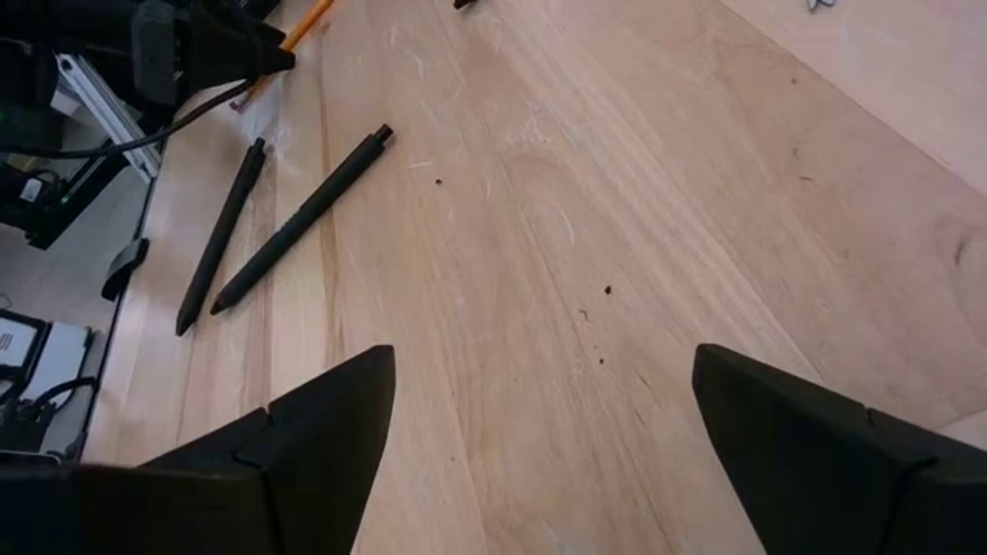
what correction lines the end effector up with the pencil at <293, 37>? horizontal and vertical
In millimetres, please. 176 millimetres to the left, 100 millimetres up
How deep is the pencil at <293, 37> relative to the fingertips, in the gripper's pointing direction, in millimetres? 353 millimetres
